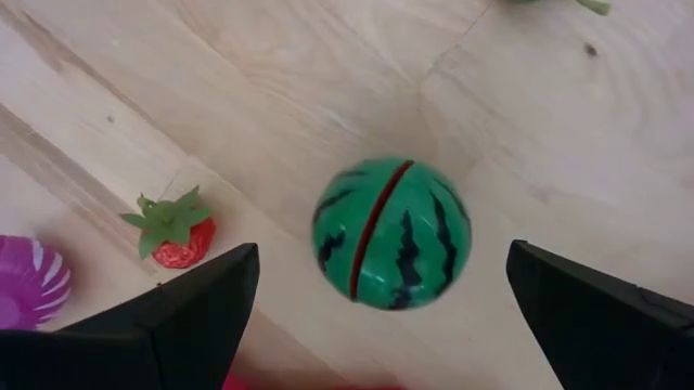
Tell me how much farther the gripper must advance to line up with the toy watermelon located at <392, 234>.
1.2cm
